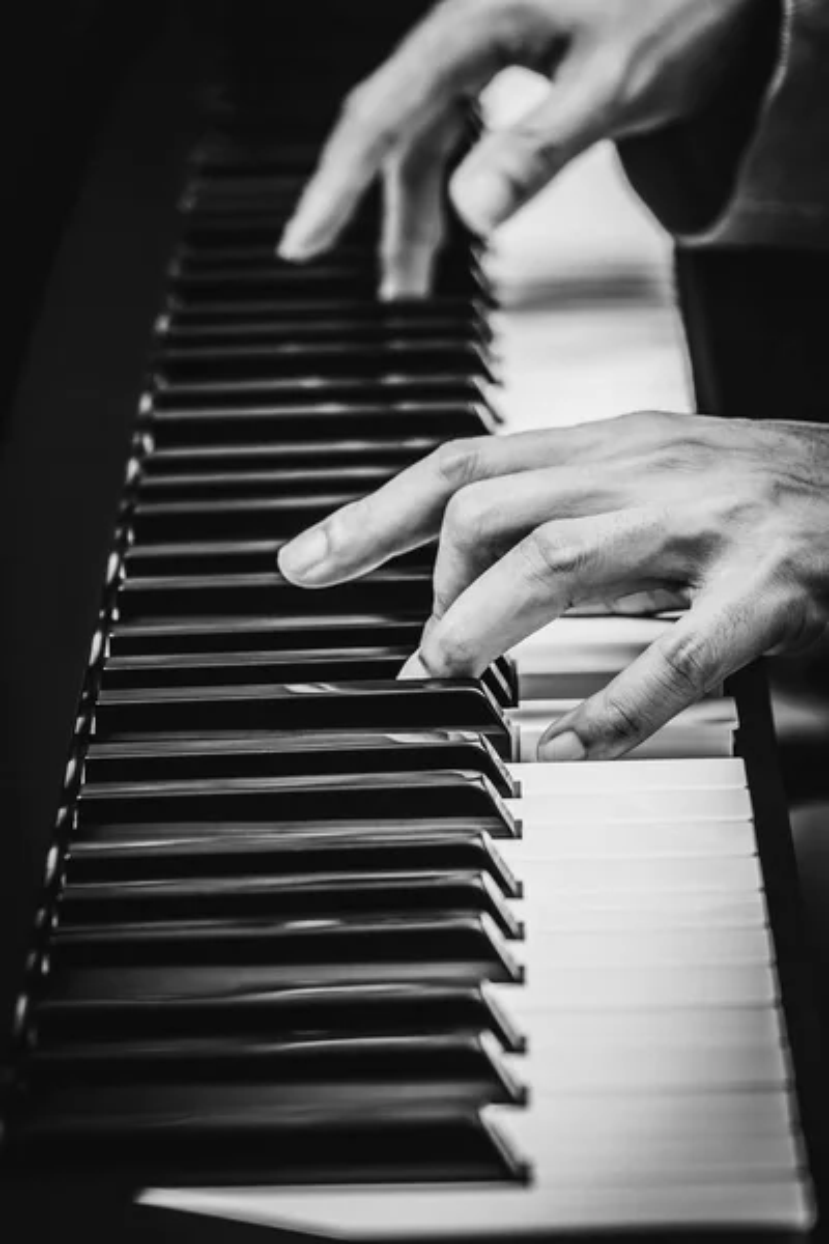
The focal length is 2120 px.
If you measured the black piano key near column 268, row 1135 with a tape, what would you get along its longest side in cm? Round it.
Roughly 9 cm.
dist the black piano key near column 268, row 1135 to the white piano key near column 500, row 1211 in cm? Round it.
Roughly 5 cm.
How far away does the white piano key near column 500, row 1211 sit from the point where this was shot in cm? Round it.
Roughly 39 cm.
At what distance from the camera does the black piano key near column 268, row 1135 appear in cm? Round it.
Roughly 40 cm.
